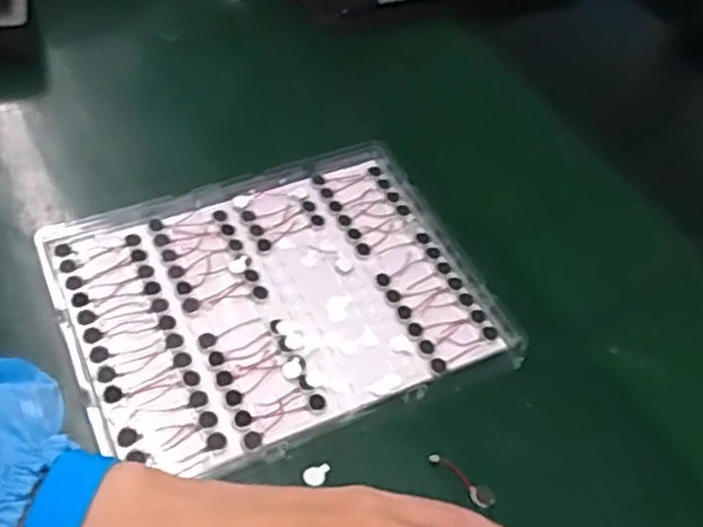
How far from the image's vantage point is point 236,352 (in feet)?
1.227

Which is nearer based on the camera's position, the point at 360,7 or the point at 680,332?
the point at 360,7

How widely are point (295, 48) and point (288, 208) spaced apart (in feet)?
0.615

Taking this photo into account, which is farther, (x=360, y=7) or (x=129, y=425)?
(x=360, y=7)

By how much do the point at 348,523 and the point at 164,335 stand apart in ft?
0.507

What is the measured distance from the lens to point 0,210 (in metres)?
0.427

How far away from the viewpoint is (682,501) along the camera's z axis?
659 mm

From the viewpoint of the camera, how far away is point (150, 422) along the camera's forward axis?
34.4cm

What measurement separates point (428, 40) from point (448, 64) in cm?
2.5

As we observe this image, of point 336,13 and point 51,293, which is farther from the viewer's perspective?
point 336,13

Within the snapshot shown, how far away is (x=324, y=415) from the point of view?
0.357 meters

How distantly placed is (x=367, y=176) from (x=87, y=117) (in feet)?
0.625

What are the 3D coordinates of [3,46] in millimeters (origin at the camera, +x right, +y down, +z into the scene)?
(-233, -145, 499)

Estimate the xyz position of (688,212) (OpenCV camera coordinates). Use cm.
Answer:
(28.8, -4.4, 63.9)

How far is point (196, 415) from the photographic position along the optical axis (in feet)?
1.144

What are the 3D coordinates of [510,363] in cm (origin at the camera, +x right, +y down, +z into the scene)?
(8.4, 5.2, 39.3)

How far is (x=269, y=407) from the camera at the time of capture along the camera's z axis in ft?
1.167

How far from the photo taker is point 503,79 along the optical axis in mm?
620

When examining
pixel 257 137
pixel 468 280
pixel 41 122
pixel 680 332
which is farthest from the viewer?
pixel 680 332

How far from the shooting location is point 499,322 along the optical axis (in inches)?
15.83

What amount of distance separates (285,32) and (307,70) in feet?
0.112

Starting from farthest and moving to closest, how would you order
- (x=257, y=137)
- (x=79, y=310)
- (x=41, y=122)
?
(x=257, y=137) → (x=41, y=122) → (x=79, y=310)

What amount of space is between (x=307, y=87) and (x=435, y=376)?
0.284 m
